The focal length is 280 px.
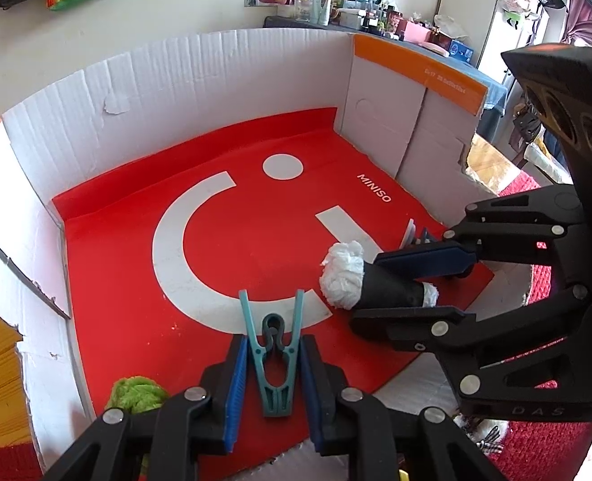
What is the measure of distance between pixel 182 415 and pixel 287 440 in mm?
59

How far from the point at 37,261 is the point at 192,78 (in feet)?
0.510

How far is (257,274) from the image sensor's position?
15.4cm

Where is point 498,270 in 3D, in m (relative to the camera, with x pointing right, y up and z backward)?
(0.148, -0.016, -0.161)

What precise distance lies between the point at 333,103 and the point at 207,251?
0.606ft

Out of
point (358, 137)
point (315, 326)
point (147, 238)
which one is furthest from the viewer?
point (358, 137)

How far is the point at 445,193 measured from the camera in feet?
0.634

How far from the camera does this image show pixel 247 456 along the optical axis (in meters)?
0.088

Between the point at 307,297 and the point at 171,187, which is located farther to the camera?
the point at 171,187

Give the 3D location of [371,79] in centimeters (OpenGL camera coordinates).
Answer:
(6.8, 14.2, -20.6)

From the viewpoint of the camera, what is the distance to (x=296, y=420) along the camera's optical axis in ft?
0.334

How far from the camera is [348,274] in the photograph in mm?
135

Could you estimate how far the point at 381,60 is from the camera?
18.4cm

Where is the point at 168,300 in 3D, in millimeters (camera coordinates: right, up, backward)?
(-70, -32, -137)

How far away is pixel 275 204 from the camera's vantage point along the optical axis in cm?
19.3

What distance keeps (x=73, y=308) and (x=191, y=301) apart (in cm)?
8.0

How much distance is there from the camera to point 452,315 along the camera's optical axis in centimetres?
9.4

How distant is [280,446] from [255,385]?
3.1 cm

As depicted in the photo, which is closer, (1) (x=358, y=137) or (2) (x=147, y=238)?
(2) (x=147, y=238)

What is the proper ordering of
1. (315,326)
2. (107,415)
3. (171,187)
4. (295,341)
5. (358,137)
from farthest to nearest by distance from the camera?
(358,137) > (171,187) > (315,326) > (295,341) > (107,415)

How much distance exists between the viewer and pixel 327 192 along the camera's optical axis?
0.206m

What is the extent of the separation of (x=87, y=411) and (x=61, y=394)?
0.065 feet

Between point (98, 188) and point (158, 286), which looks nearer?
point (158, 286)
